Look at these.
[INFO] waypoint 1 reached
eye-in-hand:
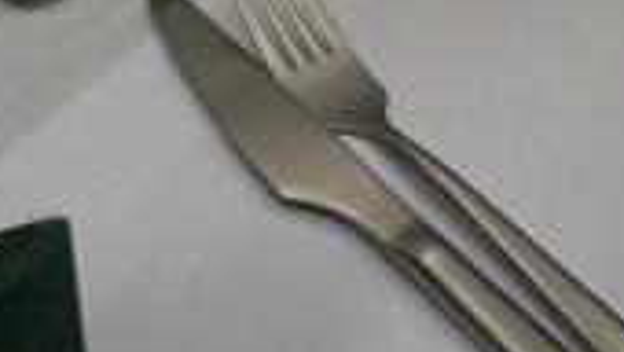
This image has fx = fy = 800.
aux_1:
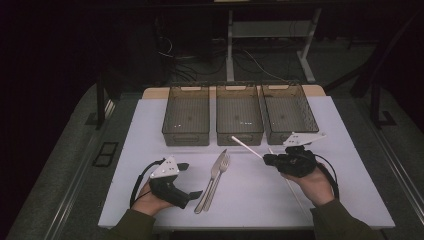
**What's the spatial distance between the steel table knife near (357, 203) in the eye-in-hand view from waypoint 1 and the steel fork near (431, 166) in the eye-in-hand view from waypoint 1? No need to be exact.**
0.02 m

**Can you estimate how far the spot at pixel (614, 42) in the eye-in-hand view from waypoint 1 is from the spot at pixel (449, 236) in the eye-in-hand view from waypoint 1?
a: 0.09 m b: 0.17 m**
a

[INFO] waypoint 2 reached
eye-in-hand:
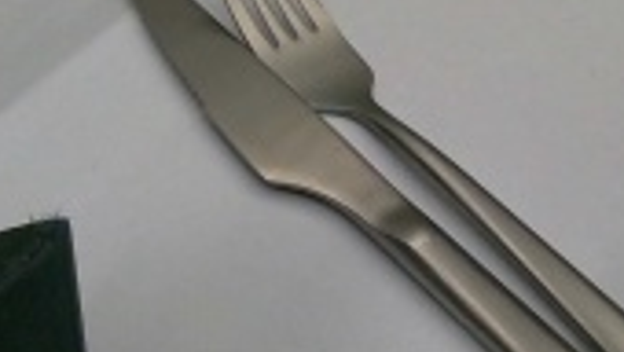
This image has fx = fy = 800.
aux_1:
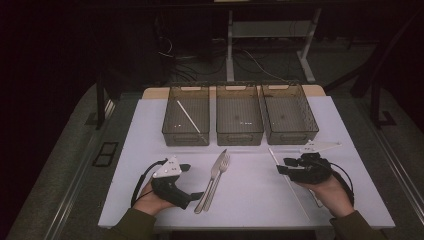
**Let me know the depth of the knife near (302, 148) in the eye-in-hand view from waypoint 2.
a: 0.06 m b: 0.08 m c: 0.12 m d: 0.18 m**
d

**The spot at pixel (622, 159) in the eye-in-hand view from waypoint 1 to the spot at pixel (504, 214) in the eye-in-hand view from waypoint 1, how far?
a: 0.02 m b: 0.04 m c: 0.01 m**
b

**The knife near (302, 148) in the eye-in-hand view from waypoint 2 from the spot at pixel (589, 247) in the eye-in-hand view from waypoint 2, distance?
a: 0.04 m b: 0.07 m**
b

